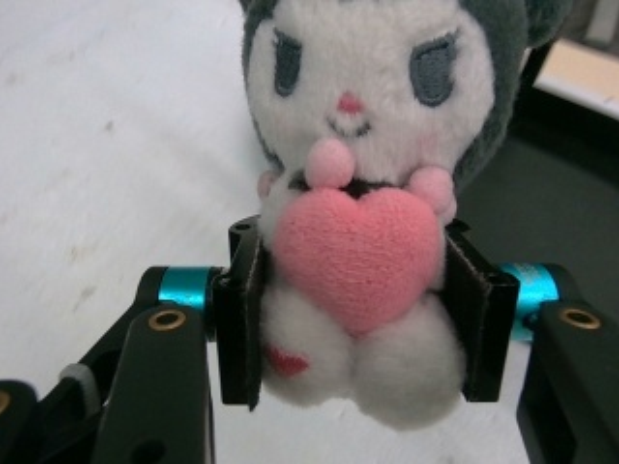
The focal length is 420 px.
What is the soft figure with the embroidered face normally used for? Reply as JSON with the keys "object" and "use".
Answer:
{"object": "plush toy", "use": "playing, cuddling or decoration"}
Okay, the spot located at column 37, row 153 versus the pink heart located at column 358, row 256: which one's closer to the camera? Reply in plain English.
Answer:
Checking the spot located at column 37, row 153 against the pink heart located at column 358, row 256, the one with less depth is the pink heart.
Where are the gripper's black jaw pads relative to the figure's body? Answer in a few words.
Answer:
On either side of it
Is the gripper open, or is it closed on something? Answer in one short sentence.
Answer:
The gripper is closed on a plush toy.
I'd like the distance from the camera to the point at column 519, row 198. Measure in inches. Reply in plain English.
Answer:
The point at column 519, row 198 has a depth from the camera of 10.8 inches.
